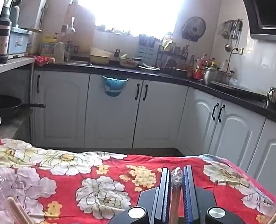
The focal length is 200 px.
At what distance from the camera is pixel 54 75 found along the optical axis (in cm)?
133.7

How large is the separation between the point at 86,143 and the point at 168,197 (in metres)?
1.556

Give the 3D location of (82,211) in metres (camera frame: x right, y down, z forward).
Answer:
(-0.107, 0.172, 0.315)

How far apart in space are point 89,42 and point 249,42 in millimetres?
1572

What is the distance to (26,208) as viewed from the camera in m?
0.289

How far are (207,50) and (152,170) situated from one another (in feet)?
6.810

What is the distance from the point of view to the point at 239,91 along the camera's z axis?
4.130ft

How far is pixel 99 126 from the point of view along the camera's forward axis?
155.6 centimetres

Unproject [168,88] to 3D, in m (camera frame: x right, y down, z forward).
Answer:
(0.252, -0.198, 1.630)

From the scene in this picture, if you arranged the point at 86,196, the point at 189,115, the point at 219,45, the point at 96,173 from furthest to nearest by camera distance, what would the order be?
the point at 219,45, the point at 189,115, the point at 96,173, the point at 86,196

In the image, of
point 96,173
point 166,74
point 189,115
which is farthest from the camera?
point 166,74

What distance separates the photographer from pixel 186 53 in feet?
6.853

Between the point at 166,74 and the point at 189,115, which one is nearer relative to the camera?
the point at 189,115

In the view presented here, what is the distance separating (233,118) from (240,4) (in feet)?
4.931

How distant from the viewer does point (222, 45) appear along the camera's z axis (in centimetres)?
203.2

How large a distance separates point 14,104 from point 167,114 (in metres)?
1.204

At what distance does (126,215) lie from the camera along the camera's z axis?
0.076m

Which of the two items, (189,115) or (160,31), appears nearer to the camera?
(189,115)

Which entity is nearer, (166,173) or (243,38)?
(166,173)

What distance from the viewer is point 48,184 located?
0.353 m

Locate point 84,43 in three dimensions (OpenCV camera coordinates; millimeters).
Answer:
(-537, -660, 1822)

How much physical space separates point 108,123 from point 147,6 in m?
1.342

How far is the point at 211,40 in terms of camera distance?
7.135 feet
